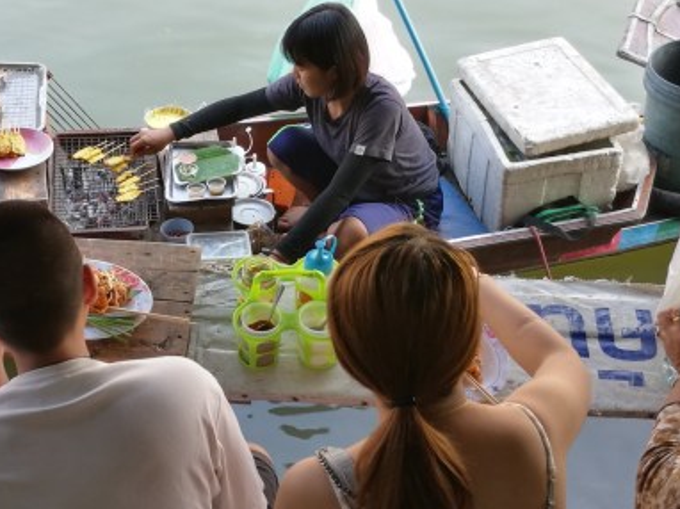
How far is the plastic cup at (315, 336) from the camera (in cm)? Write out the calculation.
Endpoints: (308, 302), (319, 370)
Real span ≈ 20.2 cm
Span in pixels = √((319 - 308)² + (370 - 302)²) = 69 px
Focal length ≈ 1030 px
Distance from the camera = focal length × real span / span in pixels = 1030 × 20.2 / 69 = 301.5 cm
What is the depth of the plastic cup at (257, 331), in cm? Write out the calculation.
Endpoints: (256, 301), (256, 369)
Real span ≈ 20.0 cm
Span in pixels = 369 - 301 = 68 px
Distance from the camera = focal length × real span / span in pixels = 1030 × 20.0 / 68 = 302.9 cm
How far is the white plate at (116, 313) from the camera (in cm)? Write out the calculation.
Endpoints: (98, 259), (98, 341)
Real span ≈ 24.2 cm
Span in pixels = 341 - 259 = 82 px
Distance from the camera = focal length × real span / span in pixels = 1030 × 24.2 / 82 = 304.0 cm
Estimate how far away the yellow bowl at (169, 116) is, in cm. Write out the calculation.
Endpoints: (144, 124), (189, 111)
Real span ≈ 25.4 cm
Span in pixels = √((189 - 144)² + (124 - 111)²) = 47 px
Distance from the camera = focal length × real span / span in pixels = 1030 × 25.4 / 47 = 556.6 cm
